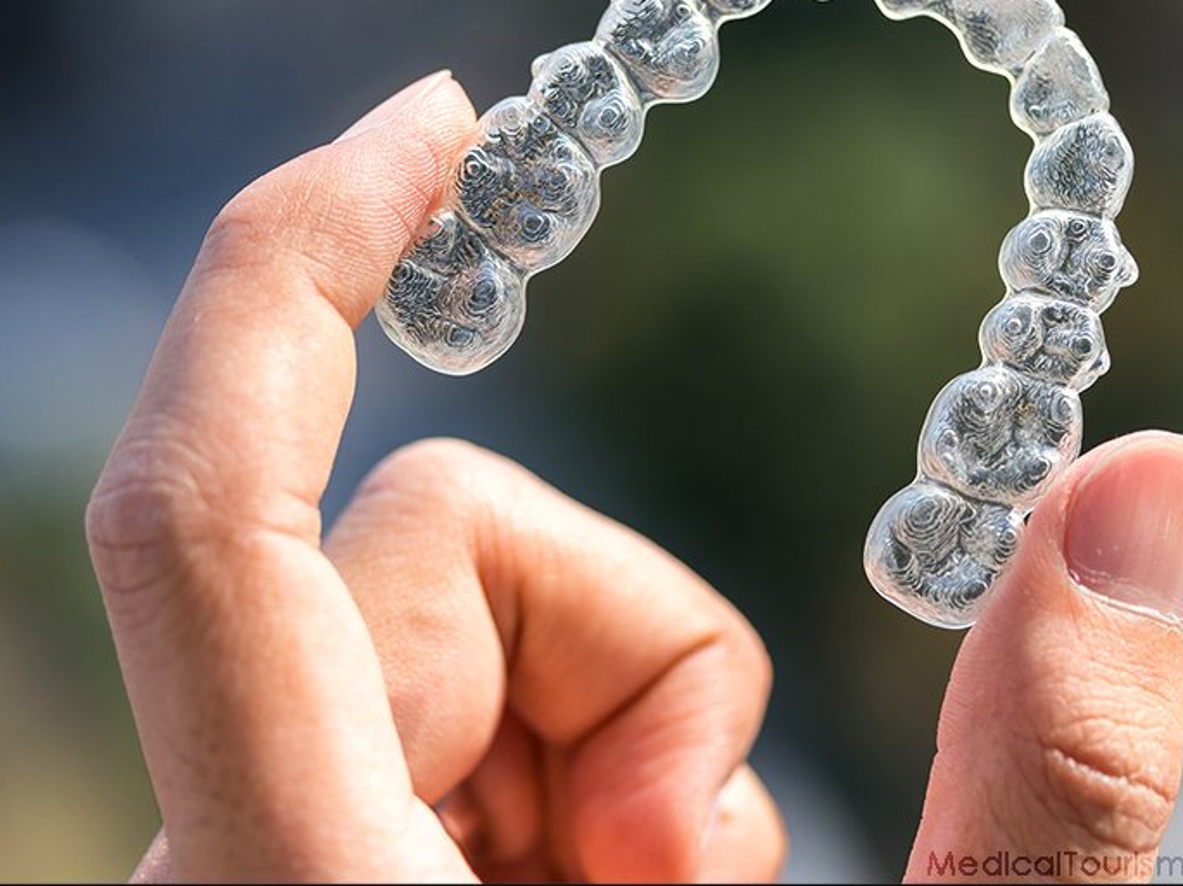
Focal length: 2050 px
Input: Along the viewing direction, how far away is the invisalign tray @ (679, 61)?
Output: 7 in
